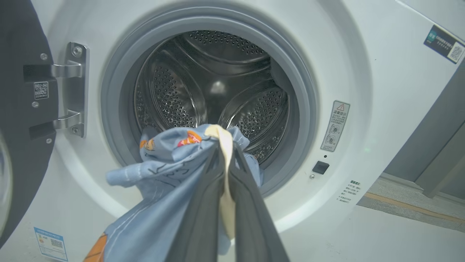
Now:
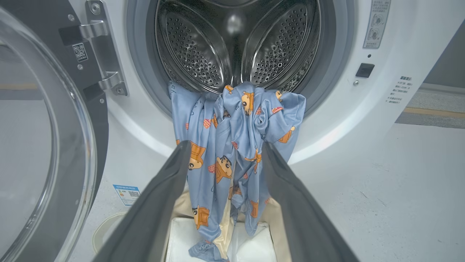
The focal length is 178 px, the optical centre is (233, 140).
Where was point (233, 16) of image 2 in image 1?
[218, 82]
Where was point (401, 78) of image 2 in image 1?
[351, 181]
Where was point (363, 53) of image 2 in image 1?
[320, 153]
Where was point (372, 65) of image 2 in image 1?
[327, 165]
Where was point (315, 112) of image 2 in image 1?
[275, 194]
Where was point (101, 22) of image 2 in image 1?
[79, 64]
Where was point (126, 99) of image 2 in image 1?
[80, 140]
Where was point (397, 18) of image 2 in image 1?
[351, 132]
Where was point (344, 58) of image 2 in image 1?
[304, 153]
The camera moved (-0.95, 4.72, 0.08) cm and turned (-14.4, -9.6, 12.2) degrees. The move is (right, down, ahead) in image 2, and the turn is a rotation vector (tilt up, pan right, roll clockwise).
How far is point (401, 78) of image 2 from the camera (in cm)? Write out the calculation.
Match in image 1: (351, 181)
Lens distortion: too large to triangulate
Depth by eye ≈ 26.7 cm
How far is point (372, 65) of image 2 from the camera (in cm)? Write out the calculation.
Match in image 1: (327, 165)
Lens distortion: too large to triangulate
Depth by eye ≈ 27.4 cm
